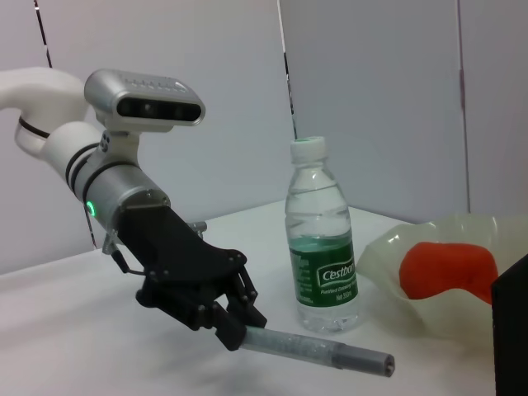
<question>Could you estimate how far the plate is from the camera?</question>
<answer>20.2 inches.</answer>
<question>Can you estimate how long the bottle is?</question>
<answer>7.0 inches.</answer>
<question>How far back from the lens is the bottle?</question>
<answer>17.1 inches.</answer>
